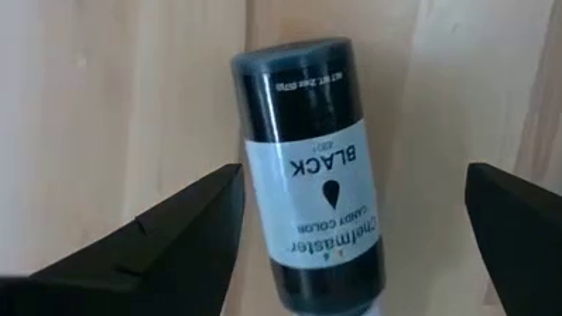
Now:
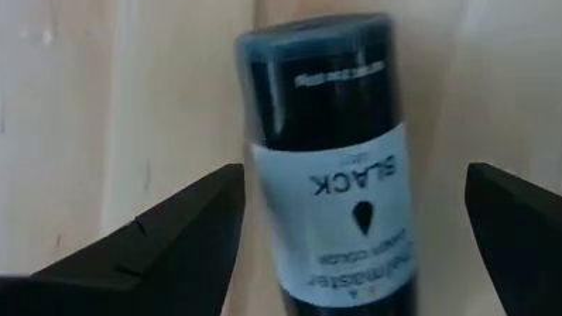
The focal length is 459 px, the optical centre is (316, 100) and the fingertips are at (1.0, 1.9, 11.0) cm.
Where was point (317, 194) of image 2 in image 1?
[294, 175]
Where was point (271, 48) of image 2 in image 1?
[257, 64]
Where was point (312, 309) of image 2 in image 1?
[294, 272]
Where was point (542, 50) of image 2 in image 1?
[479, 60]
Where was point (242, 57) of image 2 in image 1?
[236, 71]
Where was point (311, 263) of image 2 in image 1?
[292, 232]
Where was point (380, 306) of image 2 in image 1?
[348, 267]
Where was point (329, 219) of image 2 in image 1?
[305, 195]
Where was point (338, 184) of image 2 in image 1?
[310, 166]
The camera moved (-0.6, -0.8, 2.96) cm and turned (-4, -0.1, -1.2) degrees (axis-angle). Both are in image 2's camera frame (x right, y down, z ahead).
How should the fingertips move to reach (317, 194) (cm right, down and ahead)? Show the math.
Match in image 1: (294, 175)
Lens distortion: small
Without the rotation = (294, 175) rotated by (4, 0.1, 1.2) degrees = (294, 142)
Shift in y = 142 − 194 = -52 px
Pixels from centre = 142 − 100 = 42 px
Depth = (focal length × move down − pixels from centre × move ahead) ÷ shift = (459 × (-0.8) − 42 × 2.96) ÷ (-52) = (-367.2 − 124.32) ÷ (-52) = -491.52 ÷ (-52) = 9.5 cm
Right of the camera = (x − centre x) × depth ÷ focal length = (317 − 316) × 9.5 ÷ 459 = 0.0 cm
Down from the camera = (y − centre y) × depth ÷ focal length = (194 − 100) × 9.5 ÷ 459 = 1.9 cm
From the fingertips = (right, down, depth) − fingertips = (0.0, 1.9, 9.5) − (1.0, 1.9, 11.0) = (-1.0, 0.0, -1.5) cm
Would closing now pinch that exact spot? yes
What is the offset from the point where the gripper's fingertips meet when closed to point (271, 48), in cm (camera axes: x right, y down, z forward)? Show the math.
Match in image 1: (257, 64)
Lens distortion: small
Without the rotation = (257, 64) rotated by (4, 0.1, 1.2) degrees = (258, 30)
Shift in y = 30 − 48 = -18 px
Pixels from centre = 30 − 100 = -70 px
Depth = (focal length × move down − pixels from centre × move ahead) ÷ shift = (459 × (-0.8) − (-70) × 2.96) ÷ (-18) = (-367.2 − (-207.2)) ÷ (-18) = -160 ÷ (-18) = 8.9 cm
Right of the camera = (x − centre x) × depth ÷ focal length = (271 − 316) × 8.9 ÷ 459 = -0.9 cm
Down from the camera = (y − centre y) × depth ÷ focal length = (48 − 100) × 8.9 ÷ 459 = -1.0 cm
From the fingertips = (right, down, depth) − fingertips = (-0.9, -1.0, 8.9) − (1.0, 1.9, 11.0) = (-1.9, -2.9, -2.1) cm
Would closing now pinch that exact spot? no
